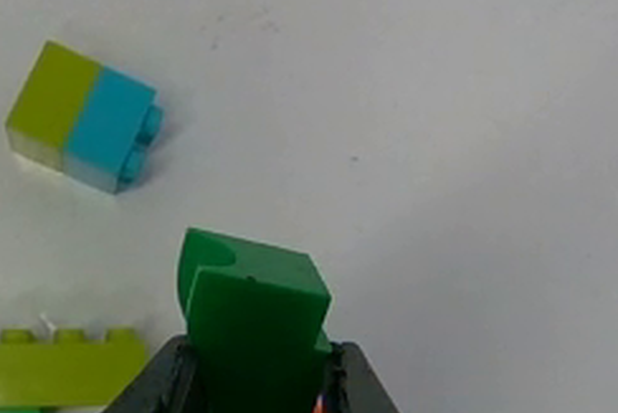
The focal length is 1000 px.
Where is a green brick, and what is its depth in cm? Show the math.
Pixel: (49, 105)
Edges: (29, 159), (71, 51)
Apparent size = sqrt((71 - 29)**2 + (159 - 51)**2) = 116 px
Actual size ~ 3.8 cm
Depth = focal length * actual size / apparent size = 1000 * 3.8 / 116 = 32.8 cm
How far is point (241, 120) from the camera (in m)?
0.356
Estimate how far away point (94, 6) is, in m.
0.351
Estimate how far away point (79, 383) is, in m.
0.300
